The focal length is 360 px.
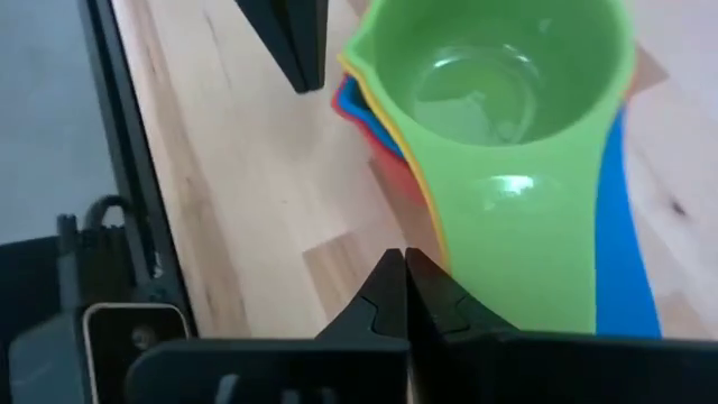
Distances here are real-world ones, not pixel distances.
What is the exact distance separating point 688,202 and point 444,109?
103mm

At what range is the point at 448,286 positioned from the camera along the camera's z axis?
0.259 feet

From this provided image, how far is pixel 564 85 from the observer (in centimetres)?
11.0

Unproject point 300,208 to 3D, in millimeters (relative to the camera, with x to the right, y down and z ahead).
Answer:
(-29, 1, 162)

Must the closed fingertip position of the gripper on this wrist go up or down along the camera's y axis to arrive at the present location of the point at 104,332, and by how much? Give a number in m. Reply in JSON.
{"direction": "down", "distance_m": 0.020}

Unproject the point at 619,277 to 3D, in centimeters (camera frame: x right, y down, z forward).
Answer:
(6.1, 1.7, 8.5)

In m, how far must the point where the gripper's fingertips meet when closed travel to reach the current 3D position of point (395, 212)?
0.05

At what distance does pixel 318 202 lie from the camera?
162mm

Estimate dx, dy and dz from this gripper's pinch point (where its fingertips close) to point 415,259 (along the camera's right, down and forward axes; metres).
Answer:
(0.003, -0.004, -0.013)

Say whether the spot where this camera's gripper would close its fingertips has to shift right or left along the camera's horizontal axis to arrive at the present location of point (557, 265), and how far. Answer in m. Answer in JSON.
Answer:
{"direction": "right", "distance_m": 0.033}

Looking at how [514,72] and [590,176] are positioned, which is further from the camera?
[514,72]

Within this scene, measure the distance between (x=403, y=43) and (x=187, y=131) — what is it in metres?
0.12

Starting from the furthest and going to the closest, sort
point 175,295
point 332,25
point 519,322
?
1. point 332,25
2. point 175,295
3. point 519,322

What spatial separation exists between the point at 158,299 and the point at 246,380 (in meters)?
0.15

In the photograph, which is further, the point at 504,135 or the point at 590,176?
the point at 504,135

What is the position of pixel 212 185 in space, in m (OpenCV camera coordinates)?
(-0.072, -0.010, 0.173)

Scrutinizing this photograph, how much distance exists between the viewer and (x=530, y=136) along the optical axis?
0.376 feet

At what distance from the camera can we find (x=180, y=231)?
0.552 ft

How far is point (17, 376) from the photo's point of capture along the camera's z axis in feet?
0.34

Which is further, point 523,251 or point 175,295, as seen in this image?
point 175,295

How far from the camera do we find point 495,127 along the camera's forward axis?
121mm

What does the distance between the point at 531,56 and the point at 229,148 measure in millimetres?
136

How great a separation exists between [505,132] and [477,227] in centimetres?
4.9

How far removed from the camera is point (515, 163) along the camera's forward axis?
0.09 m

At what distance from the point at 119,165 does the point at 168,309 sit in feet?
0.30

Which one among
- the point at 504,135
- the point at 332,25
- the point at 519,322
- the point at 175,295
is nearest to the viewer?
the point at 519,322

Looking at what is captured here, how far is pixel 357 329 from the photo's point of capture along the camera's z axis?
0.200 ft
